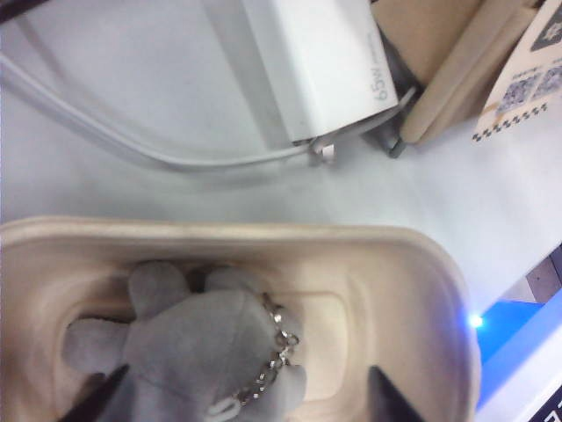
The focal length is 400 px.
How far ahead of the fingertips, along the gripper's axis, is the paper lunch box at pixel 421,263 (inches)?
2.5 inches

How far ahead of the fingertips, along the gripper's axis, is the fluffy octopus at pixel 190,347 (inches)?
0.7 inches

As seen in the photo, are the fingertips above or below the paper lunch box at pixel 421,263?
Below

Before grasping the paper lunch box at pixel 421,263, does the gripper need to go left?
No

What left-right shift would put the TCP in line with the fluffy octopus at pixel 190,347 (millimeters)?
Left 20 millimeters

